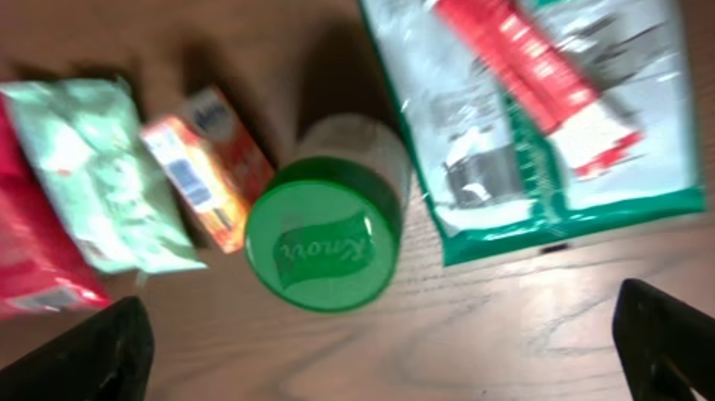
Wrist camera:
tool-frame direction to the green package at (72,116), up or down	down
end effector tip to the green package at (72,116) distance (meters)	0.239
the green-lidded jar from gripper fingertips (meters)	0.104
